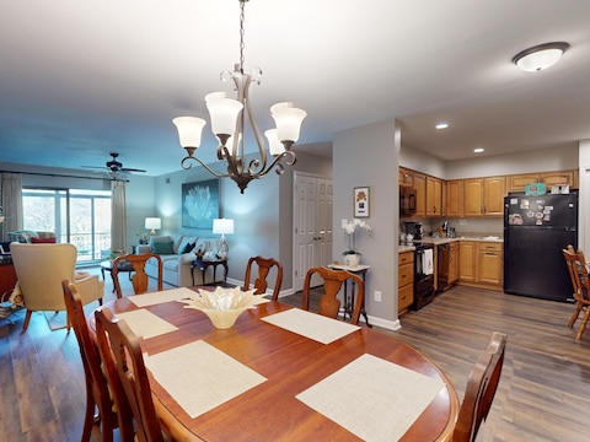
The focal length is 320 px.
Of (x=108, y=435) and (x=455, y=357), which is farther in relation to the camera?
(x=455, y=357)

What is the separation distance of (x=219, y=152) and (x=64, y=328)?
3076mm

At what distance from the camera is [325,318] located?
185 centimetres

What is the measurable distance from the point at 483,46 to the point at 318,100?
1.27 m

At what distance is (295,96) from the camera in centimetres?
288

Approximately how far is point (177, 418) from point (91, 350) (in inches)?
28.0

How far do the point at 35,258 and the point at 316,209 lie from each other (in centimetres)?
421

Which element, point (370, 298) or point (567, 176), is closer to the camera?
point (370, 298)

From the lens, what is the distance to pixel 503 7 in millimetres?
1801

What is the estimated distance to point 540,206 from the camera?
5.25m

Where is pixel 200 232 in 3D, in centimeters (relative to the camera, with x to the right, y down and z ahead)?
(-203, 25, 655)

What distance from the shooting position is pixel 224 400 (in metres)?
0.98

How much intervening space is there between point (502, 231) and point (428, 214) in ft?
5.34

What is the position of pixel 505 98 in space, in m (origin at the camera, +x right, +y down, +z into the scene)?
(1.94, -1.14, 3.22)

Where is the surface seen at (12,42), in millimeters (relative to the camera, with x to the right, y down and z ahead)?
(-1764, -1118, 1777)

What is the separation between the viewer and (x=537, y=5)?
180cm

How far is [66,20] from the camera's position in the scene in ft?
5.31

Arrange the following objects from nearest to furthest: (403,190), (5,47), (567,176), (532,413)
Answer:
(5,47) → (532,413) → (403,190) → (567,176)

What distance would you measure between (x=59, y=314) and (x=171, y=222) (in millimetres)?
4043

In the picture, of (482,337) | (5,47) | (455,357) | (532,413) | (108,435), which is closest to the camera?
(108,435)

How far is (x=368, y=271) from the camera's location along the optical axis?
393 centimetres

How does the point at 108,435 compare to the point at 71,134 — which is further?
the point at 71,134

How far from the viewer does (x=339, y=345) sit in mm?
1473
